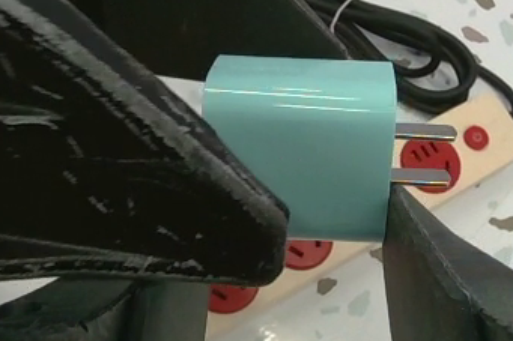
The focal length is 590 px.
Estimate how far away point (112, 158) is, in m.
0.08
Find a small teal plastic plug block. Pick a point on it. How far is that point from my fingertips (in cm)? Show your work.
Where the fingertips would meet: at (298, 200), depth ≈ 14.9 cm
Small teal plastic plug block: at (300, 143), depth ≈ 12.8 cm
Forward = object depth − fingertip depth = 12.8 − 14.9 = -2.1 cm
Right of the fingertips ≈ 0.1 cm
Down from the fingertips ≈ -1.5 cm
Distance = √(forward² + right² + down²) = √((-2.1)² + 0.1² + (-1.5)²) = 2.6 cm
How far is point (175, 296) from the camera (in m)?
0.10
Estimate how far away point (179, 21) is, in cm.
15.0
